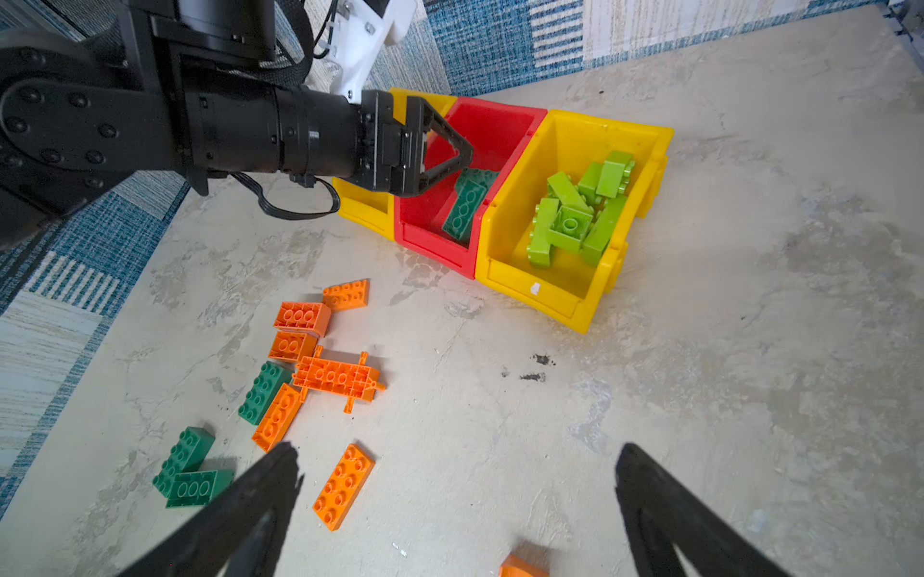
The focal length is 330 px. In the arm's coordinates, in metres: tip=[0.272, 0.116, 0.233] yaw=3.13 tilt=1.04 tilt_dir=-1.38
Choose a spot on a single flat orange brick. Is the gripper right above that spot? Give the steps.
Single flat orange brick: pixel (345, 486)
Going straight down, the gripper lands at: (538, 484)
Error right in the image ≈ -0.180 m
Error up in the image ≈ 0.001 m
Image right, in the arm's axes = (cos(yaw), sin(yaw)) = (cos(3.13), sin(3.13)) = (-1.000, 0.012)
Image up, in the arm's axes = (-sin(yaw), cos(yaw)) = (-0.012, -1.000)
Move = error right × image right + error up × image up = -0.180 × (-1.000, 0.012) + 0.001 × (-0.012, -1.000) = (0.180, -0.003) m
New position = tip + move = (0.272, 0.116) + (0.180, -0.003) = (0.452, 0.113) m
Length of the move = √(0.180² + (-0.003)²) = 0.180 m
Lined up (within 0.02 m)? 0.180 ≥ 0.02, so no
